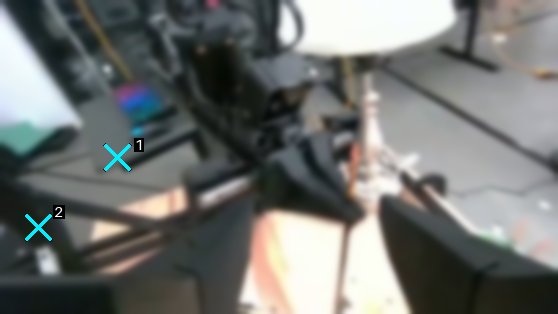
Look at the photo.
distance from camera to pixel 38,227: 572 mm
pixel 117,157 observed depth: 899 mm
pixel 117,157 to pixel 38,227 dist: 351 mm
